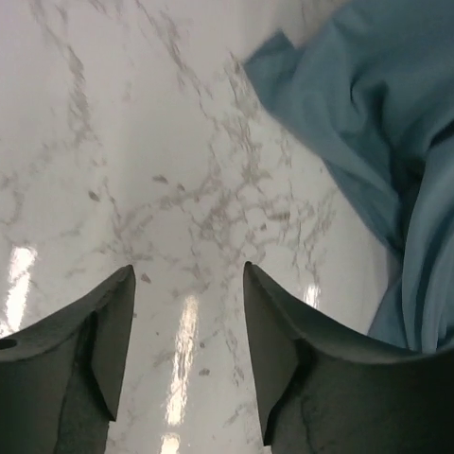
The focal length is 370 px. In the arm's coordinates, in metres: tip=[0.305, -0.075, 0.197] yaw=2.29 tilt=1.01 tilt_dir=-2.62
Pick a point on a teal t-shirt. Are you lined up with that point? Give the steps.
Teal t-shirt: at (394, 104)
Going straight down, the gripper lands at: (127, 270)
Error right in the picture ≈ 0.230 m
Error up in the picture ≈ 0.148 m
Picture right, in the arm's axes = (cos(yaw), sin(yaw)) = (cos(2.29), sin(2.29)) = (-0.659, 0.752)
Picture up, in the arm's axes = (-sin(yaw), cos(yaw)) = (-0.752, -0.659)
Move = error right * picture right + error up * picture up = 0.230 * (-0.659, 0.752) + 0.148 * (-0.752, -0.659) = (-0.263, 0.075) m
Goal = tip + move = (0.305, -0.075) + (-0.263, 0.075) = (0.042, 0.000) m
Distance to move = sqrt((-0.263)^2 + 0.075^2) = 0.273 m
Lined up (within 0.02 m)? 0.273 >= 0.02, so no
